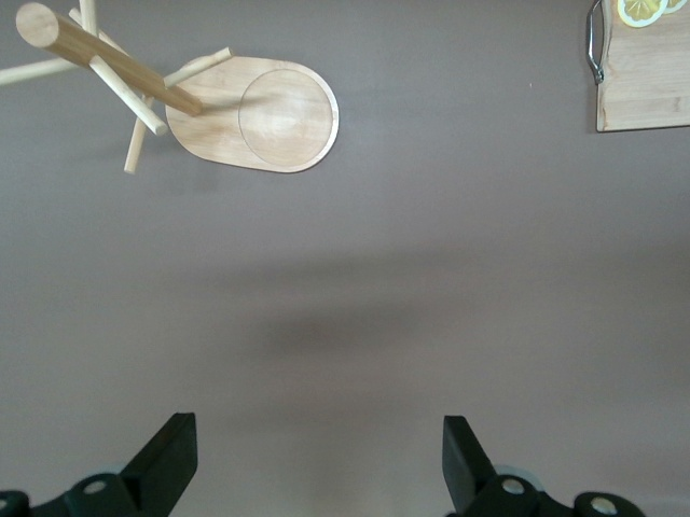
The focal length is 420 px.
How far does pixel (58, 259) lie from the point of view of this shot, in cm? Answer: 56.4
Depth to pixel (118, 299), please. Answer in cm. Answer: 57.8
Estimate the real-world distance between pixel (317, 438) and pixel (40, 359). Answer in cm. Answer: 41.6
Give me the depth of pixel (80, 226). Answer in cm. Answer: 55.6
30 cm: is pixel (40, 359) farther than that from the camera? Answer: yes
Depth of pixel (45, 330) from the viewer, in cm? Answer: 58.3
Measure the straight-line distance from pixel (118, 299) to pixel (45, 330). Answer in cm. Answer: 11.4
